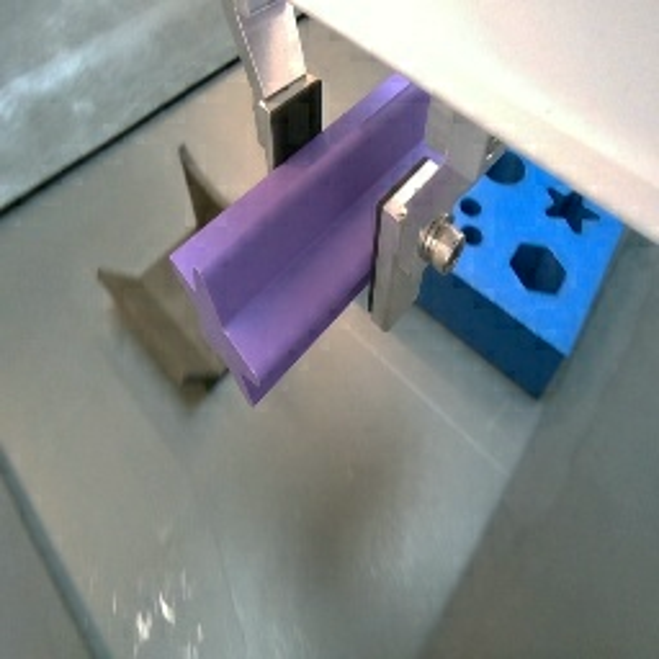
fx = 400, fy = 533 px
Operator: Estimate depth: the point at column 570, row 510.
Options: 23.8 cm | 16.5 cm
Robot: 23.8 cm
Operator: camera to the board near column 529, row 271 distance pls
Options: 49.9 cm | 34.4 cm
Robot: 34.4 cm
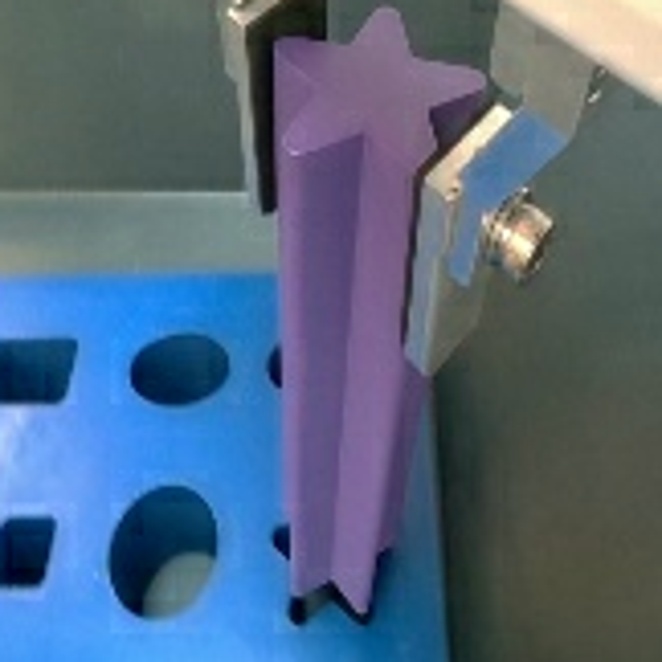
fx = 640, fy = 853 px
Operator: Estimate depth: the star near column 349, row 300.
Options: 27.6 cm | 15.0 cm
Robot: 15.0 cm
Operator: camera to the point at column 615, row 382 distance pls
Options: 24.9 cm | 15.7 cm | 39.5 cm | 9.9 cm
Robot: 24.9 cm
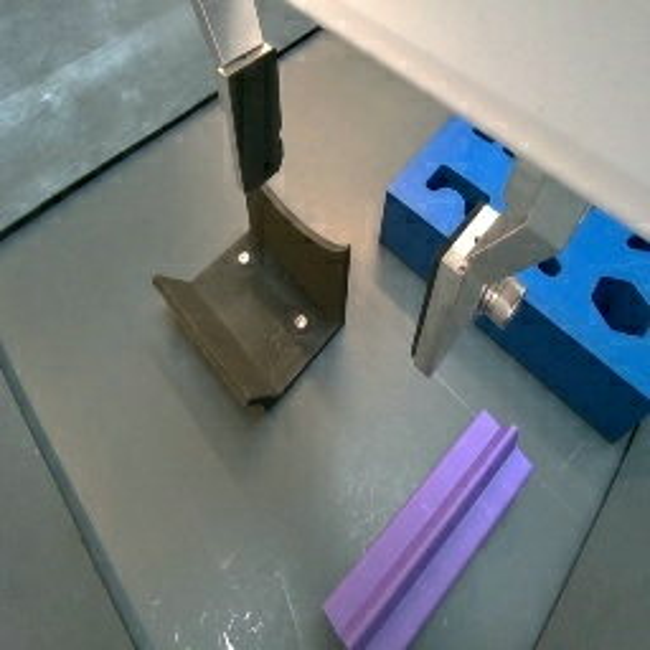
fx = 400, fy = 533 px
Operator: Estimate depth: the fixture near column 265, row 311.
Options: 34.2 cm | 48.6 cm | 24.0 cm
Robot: 34.2 cm
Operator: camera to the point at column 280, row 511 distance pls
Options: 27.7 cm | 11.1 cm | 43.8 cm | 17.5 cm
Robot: 27.7 cm
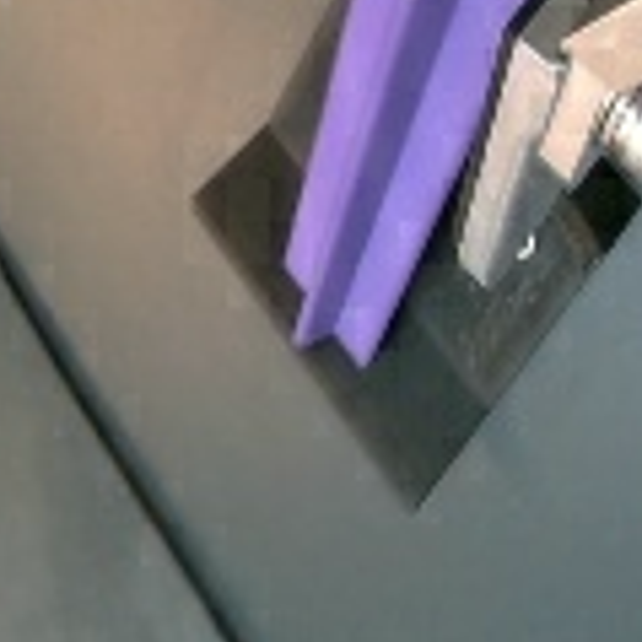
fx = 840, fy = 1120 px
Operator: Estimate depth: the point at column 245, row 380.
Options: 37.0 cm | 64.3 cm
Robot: 37.0 cm
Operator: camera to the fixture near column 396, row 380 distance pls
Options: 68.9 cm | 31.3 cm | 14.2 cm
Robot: 31.3 cm
